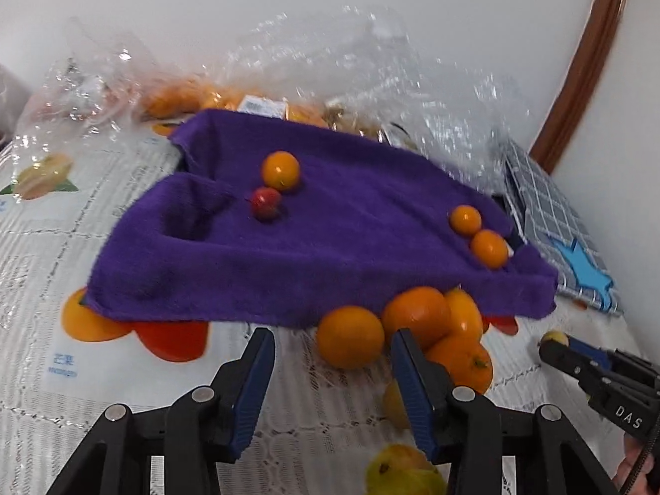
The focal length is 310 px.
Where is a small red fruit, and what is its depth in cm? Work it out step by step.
Pixel: (265, 200)
Edge pixels: (265, 186), (265, 220)
Apparent size = 220 - 186 = 34 px
True size: about 2.4 cm
Distance from the camera = focal length * true size / apparent size = 310 * 2.4 / 34 = 21.9 cm
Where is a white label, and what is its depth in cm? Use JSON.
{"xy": [259, 106], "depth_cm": 33.5}
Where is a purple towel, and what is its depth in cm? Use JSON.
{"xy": [364, 232], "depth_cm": 24.7}
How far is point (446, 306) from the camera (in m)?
0.167
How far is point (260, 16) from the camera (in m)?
0.336
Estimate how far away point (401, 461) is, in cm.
12.2
